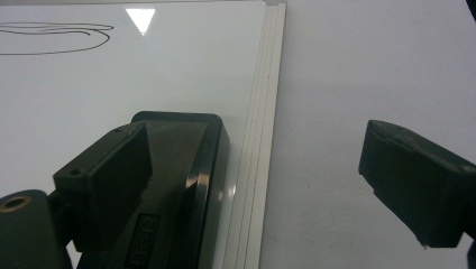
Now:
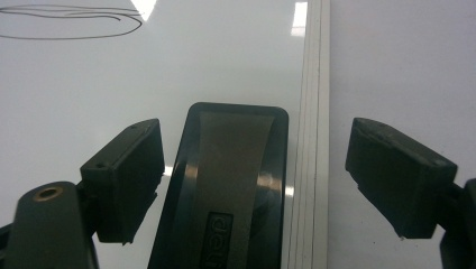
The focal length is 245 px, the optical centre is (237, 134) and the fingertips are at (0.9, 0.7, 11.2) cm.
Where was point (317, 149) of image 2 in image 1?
[259, 154]
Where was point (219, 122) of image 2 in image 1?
[157, 129]
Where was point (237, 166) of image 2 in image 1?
[169, 170]
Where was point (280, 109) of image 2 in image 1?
[215, 115]
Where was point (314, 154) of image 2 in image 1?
[257, 158]
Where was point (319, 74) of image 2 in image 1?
[268, 81]
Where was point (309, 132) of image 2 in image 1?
[254, 137]
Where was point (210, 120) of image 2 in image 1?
[150, 127]
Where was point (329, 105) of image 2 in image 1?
[275, 111]
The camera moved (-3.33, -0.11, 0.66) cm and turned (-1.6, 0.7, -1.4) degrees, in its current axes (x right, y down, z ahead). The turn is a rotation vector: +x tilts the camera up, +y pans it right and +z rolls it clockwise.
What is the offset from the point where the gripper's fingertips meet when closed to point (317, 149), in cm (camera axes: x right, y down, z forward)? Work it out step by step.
In image 1: (259, 154)
Lens distortion: small
Without the rotation = (259, 154) rotated by (1.6, -0.7, 1.4) degrees = (256, 148)
Parallax in x = 256 - 317 = -61 px
Pixels from centre = 256 - 237 = 19 px
Depth = (focal length * move right - pixels from centre * move ahead) / parallax = (245 * (-3.33) - 19 * 0.66) / (-61) = (-815.85 - 12.54) / (-61) = -828.39 / (-61) = 13.6 cm
Right of the camera = (x - centre x) * depth / focal length = (317 - 237) * 13.6 / 245 = 4.4 cm
Down from the camera = (y - centre y) * depth / focal length = (149 - 134) * 13.6 / 245 = 0.8 cm
From the fingertips = (right, down, depth) - fingertips = (4.4, 0.8, 13.6) - (0.9, 0.7, 11.2) = (3.5, 0.1, 2.4) cm
Between the fingers? no
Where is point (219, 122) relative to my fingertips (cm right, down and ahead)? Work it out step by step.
In image 1: (157, 129)
Lens distortion: small
Without the rotation = (157, 129) rotated by (1.6, -0.7, 1.4) degrees = (154, 120)
Parallax in x = 154 - 219 = -65 px
Pixels from centre = 154 - 237 = -83 px
Depth = (focal length * move right - pixels from centre * move ahead) / parallax = (245 * (-3.33) - (-83) * 0.66) / (-65) = (-815.85 - (-54.78)) / (-65) = -761.07 / (-65) = 11.7 cm
Right of the camera = (x - centre x) * depth / focal length = (219 - 237) * 11.7 / 245 = -0.9 cm
Down from the camera = (y - centre y) * depth / focal length = (122 - 134) * 11.7 / 245 = -0.6 cm
From the fingertips = (right, down, depth) - fingertips = (-0.9, -0.6, 11.7) - (0.9, 0.7, 11.2) = (-1.8, -1.3, 0.5) cm
Between the fingers? maybe
